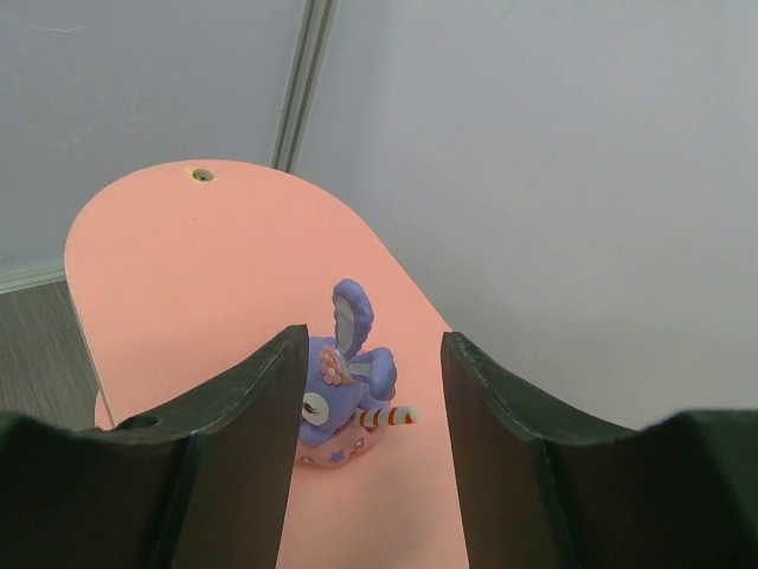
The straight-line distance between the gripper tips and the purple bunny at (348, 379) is 2.1 centimeters.
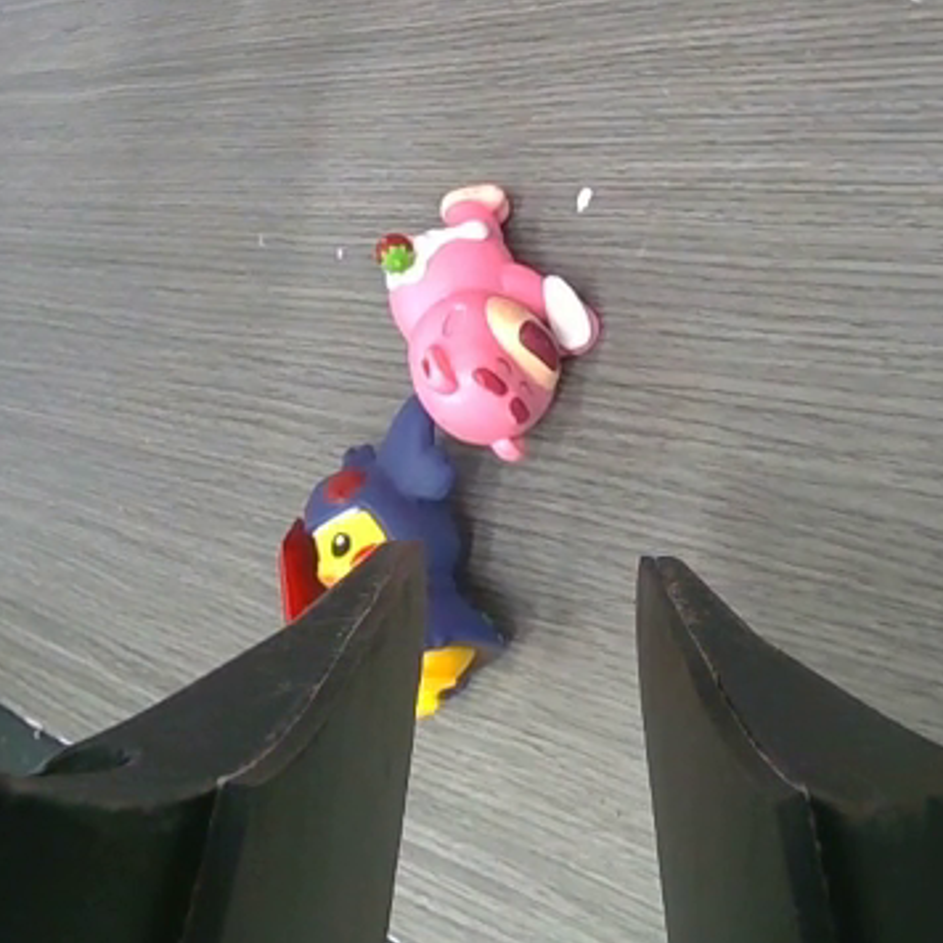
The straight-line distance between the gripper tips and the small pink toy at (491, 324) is 8.6 centimeters.
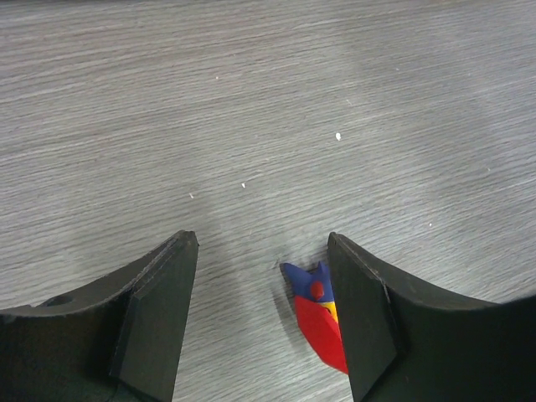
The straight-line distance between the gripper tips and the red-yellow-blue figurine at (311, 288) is 6.5 centimeters.
